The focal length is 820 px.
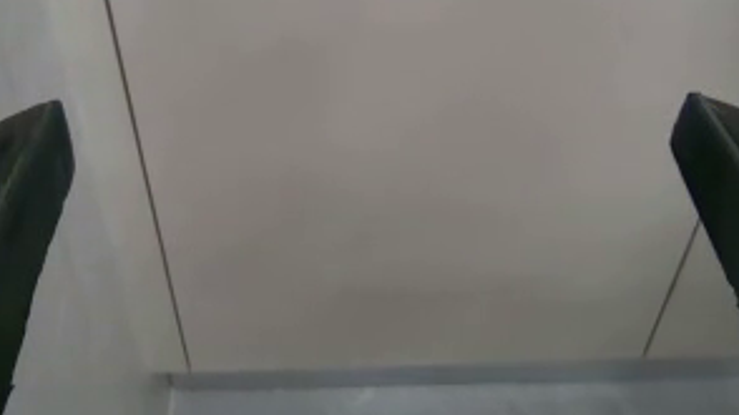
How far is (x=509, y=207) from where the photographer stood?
0.582 metres

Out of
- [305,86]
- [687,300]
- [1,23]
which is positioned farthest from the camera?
[687,300]

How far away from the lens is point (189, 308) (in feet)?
2.047

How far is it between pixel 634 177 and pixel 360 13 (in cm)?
24.0

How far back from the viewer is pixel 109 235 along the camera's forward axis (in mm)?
552

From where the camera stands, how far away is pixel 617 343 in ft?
2.370

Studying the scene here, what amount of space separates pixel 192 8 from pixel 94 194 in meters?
0.155

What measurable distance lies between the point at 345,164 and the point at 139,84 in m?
0.142

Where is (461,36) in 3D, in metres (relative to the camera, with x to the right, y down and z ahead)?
(0.052, -0.098, 0.470)

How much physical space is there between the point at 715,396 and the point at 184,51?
2.057 feet

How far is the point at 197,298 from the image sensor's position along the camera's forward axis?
0.614 m

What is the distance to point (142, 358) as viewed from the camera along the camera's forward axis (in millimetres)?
654

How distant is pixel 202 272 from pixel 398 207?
15.2 centimetres

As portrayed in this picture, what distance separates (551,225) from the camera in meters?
0.600

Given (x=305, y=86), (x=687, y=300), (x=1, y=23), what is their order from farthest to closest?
(x=687, y=300)
(x=305, y=86)
(x=1, y=23)

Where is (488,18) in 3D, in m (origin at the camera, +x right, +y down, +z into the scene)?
(0.067, -0.107, 0.464)

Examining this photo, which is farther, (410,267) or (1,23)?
(410,267)

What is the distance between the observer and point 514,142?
21.15 inches

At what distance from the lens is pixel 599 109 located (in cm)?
52.4

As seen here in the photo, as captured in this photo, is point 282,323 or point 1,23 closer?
point 1,23

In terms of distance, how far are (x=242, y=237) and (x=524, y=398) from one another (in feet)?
1.206

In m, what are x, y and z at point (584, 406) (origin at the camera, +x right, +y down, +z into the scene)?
(0.202, 0.187, 0.802)

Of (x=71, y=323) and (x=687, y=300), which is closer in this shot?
(x=71, y=323)
